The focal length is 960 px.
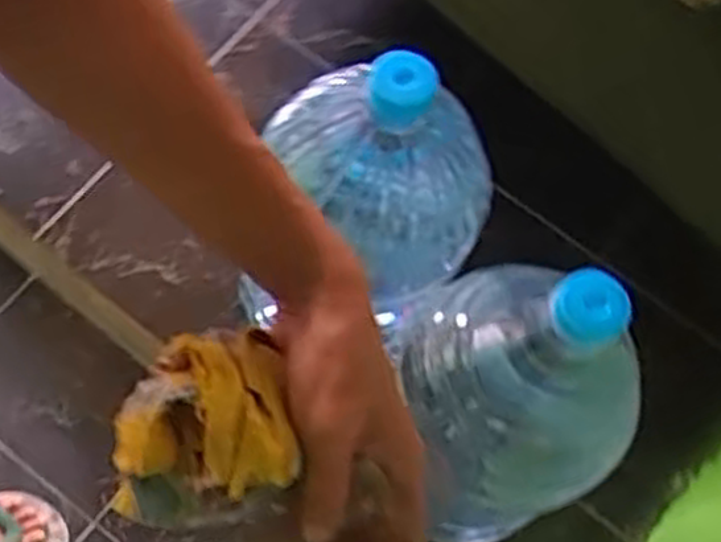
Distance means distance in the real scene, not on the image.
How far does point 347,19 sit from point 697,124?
0.492 metres

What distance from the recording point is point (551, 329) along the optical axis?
80.7 cm

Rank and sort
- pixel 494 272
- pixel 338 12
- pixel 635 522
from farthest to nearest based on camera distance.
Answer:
pixel 338 12, pixel 635 522, pixel 494 272

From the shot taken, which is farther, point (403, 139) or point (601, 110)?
point (601, 110)

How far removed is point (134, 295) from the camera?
120.1 centimetres

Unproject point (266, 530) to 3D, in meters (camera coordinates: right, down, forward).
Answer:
(-0.117, 0.324, 1.164)

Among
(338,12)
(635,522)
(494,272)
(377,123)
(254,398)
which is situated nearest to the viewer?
(254,398)

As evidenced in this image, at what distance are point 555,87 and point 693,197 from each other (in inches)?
8.04

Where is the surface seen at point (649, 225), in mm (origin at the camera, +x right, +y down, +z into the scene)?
(334, -46, 1228)

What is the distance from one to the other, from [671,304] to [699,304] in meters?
0.030

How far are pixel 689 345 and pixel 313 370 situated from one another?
2.945 ft

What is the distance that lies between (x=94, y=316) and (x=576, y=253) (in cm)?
61.9

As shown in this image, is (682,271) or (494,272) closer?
(494,272)

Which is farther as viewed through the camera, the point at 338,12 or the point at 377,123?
the point at 338,12

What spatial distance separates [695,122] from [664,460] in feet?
1.271

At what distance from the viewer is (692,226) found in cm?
118.8

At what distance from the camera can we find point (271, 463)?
40.1 cm

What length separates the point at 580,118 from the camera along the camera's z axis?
1239mm

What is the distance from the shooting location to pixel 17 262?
49.14 inches

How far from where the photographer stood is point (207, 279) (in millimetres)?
1215

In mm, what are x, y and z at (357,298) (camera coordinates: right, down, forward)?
(-3, 13, 432)

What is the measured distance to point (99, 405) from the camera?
1197 mm

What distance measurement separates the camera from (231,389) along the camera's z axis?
1.307ft
